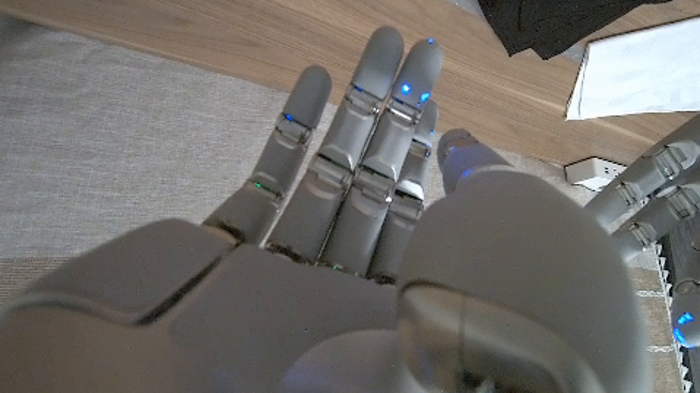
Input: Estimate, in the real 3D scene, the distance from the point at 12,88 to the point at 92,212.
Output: 6.1 inches
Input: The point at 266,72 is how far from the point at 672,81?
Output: 22.8 inches
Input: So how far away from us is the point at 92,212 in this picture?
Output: 16.4 inches
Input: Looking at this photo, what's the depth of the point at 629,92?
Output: 17.4 inches
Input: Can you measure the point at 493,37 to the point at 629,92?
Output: 9.9 inches
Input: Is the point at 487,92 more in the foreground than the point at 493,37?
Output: No
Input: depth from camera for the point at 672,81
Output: 16.0 inches
